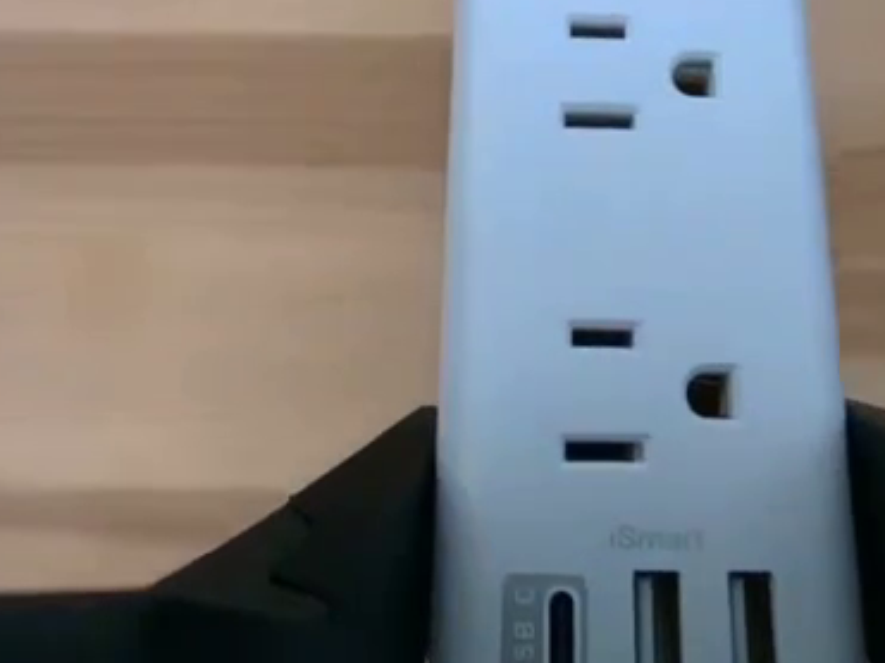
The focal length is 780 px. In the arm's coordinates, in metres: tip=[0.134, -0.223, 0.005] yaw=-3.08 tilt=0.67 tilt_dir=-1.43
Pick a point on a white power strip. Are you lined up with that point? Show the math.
White power strip: at (642, 275)
Where the gripper would land, going straight down: (611, 431)
Offset right in the image: about 0.003 m
Offset up in the image: about 0.014 m
Image right, in the arm's axes = (cos(yaw), sin(yaw)) = (cos(-3.08), sin(-3.08)) = (-0.998, -0.062)
Image up, in the arm's axes = (-sin(yaw), cos(yaw)) = (0.062, -0.998)
Move = offset right * image right + offset up * image up = 0.003 * (-0.998, -0.062) + 0.014 * (0.062, -0.998) = (-0.002, -0.014) m
New position = tip + move = (0.134, -0.223) + (-0.002, -0.014) = (0.132, -0.237) m
Length of the move = sqrt((-0.002)^2 + (-0.014)^2) = 0.014 m
Lined up (within 0.02 m)? 0.014 < 0.02, so yes
